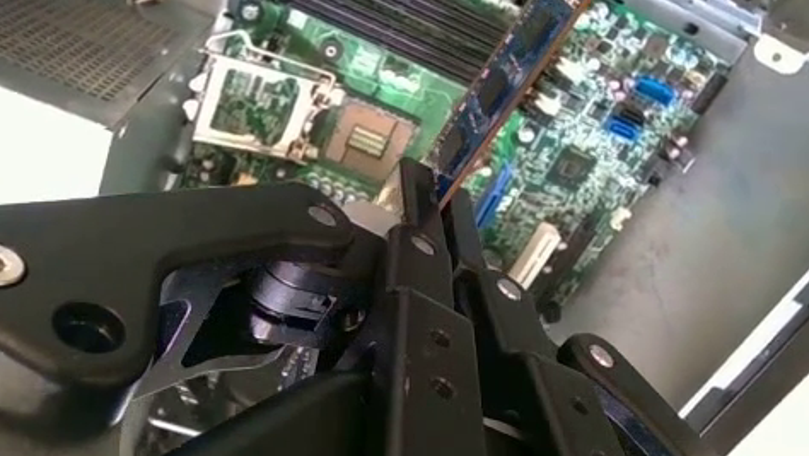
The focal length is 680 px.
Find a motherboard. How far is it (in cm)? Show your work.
Position in the image: (374, 23)
Edges: (237, 8), (662, 177)
Size in the image = sqrt((662 - 237)^2 + (177 - 8)^2) = 457 px
Real size ≈ 24.3 cm
Distance = focal length * real size / size in the image = 680 * 24.3 / 457 = 36.2 cm
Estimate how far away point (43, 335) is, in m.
0.066
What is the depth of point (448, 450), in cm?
7.3
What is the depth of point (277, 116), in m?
0.360
